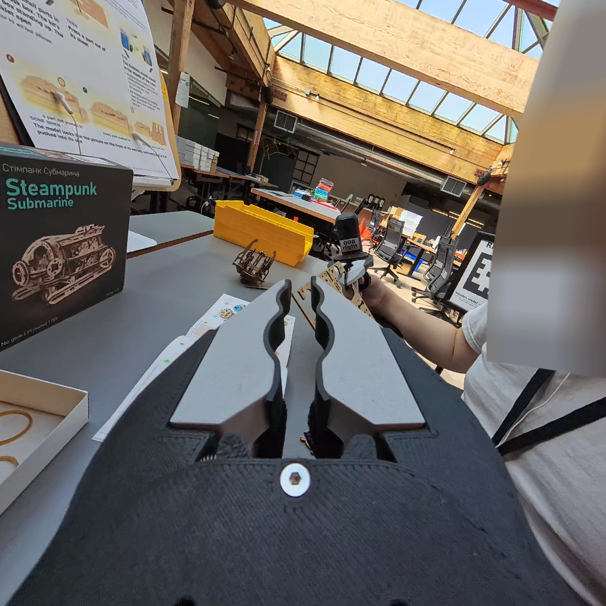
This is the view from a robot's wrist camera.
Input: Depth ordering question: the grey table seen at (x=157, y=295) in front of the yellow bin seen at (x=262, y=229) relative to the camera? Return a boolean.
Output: true
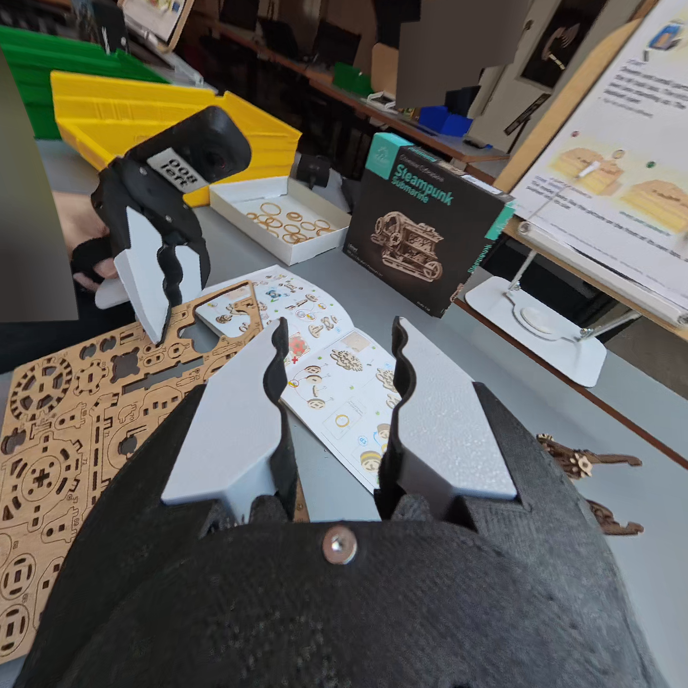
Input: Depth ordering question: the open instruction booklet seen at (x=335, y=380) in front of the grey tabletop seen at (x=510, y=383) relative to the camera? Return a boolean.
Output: true
